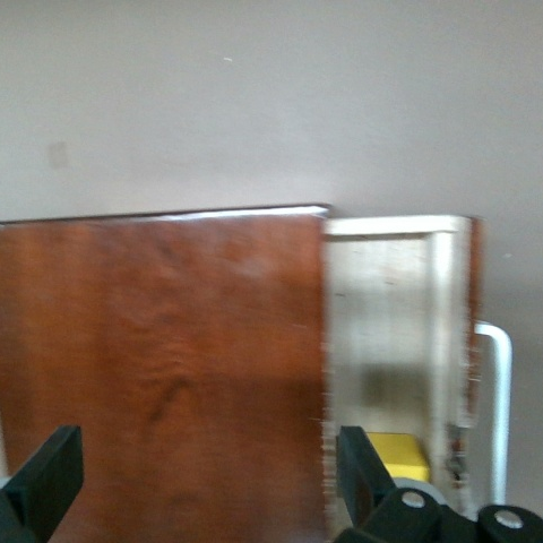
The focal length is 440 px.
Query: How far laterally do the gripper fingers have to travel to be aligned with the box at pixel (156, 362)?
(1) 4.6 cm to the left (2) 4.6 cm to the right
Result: 1
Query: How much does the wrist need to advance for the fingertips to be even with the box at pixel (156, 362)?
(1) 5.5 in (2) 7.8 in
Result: 1
